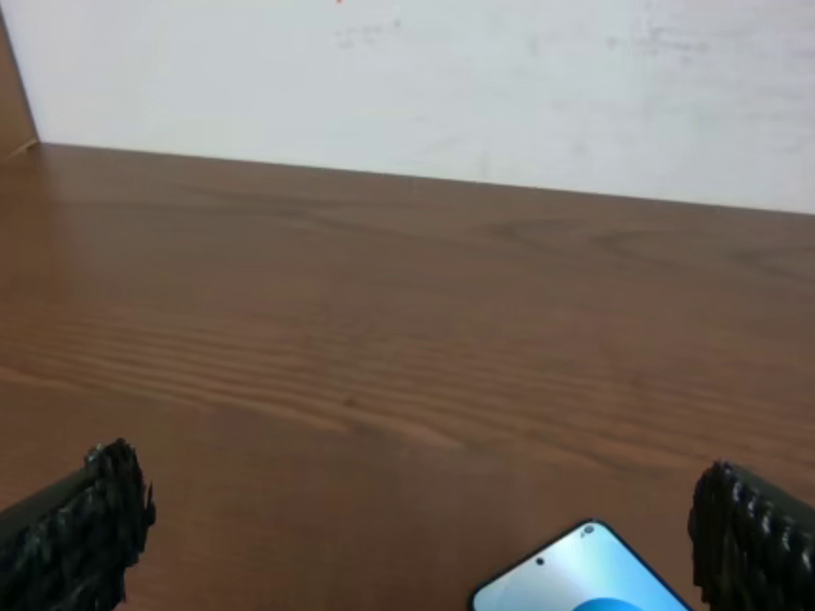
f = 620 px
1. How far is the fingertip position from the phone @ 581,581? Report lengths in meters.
Roughly 0.190 meters.
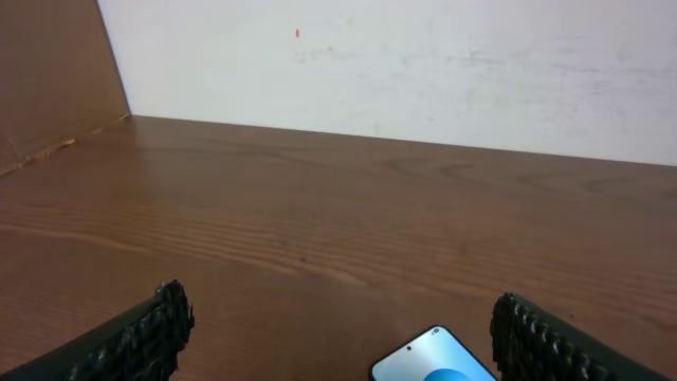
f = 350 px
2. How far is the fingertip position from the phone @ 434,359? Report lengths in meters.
Roughly 0.191 meters.
